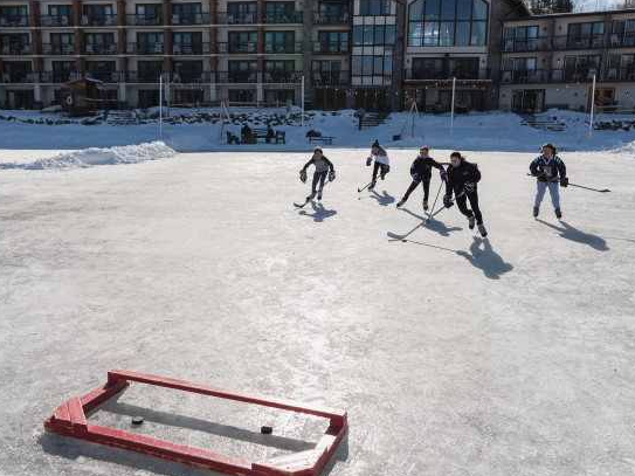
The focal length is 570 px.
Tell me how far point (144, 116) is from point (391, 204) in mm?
34367

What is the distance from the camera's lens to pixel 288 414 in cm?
442

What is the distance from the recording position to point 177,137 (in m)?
36.2

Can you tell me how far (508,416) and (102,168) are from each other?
66.9 ft

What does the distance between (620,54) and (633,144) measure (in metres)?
20.7

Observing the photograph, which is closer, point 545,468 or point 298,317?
point 545,468

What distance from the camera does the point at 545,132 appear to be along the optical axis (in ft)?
133

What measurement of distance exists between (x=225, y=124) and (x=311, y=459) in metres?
40.8

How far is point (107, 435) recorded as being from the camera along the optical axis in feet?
12.4

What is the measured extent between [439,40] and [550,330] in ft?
156

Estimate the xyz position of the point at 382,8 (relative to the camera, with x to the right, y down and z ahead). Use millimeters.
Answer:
(5588, -19775, 49653)

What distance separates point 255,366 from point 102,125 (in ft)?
122

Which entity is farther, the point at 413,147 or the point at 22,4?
the point at 22,4

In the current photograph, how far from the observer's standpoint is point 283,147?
33.4m

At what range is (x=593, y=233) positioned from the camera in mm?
11020

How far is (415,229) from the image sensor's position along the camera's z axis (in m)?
11.3

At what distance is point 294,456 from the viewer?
11.9ft

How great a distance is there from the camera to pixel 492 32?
49157mm

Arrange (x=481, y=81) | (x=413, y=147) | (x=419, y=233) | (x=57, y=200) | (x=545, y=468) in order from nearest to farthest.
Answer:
(x=545, y=468) → (x=419, y=233) → (x=57, y=200) → (x=413, y=147) → (x=481, y=81)

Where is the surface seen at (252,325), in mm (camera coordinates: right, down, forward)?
(-705, 939, 6043)

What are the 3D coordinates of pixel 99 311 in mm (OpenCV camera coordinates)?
(-2486, 841, 6352)

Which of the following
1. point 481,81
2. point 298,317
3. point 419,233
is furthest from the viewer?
point 481,81

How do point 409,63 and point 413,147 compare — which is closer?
point 413,147
